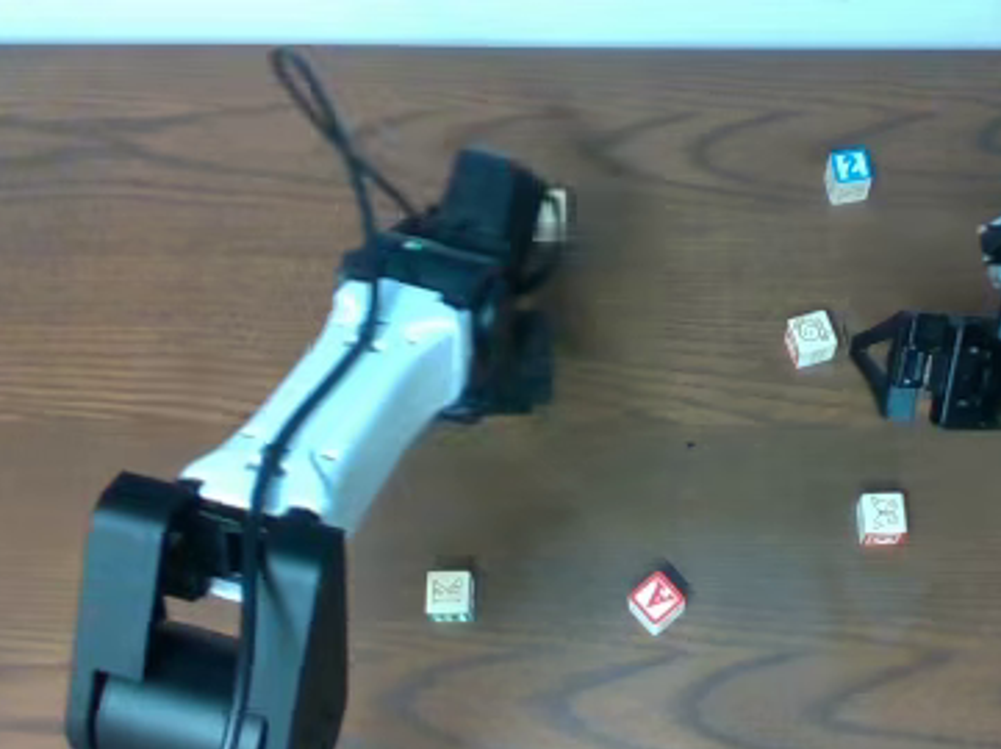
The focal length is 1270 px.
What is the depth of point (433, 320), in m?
0.612
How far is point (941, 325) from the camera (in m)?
0.756
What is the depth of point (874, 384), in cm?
79.3
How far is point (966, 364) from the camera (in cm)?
74.7
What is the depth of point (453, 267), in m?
0.648
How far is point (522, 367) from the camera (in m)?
0.830
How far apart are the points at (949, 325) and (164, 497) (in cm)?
45.7
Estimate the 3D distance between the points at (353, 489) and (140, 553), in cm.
10.3
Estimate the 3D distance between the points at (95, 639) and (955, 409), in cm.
48.5
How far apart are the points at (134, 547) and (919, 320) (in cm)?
45.8
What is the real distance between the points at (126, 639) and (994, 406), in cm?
49.5
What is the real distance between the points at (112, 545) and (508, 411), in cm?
39.0
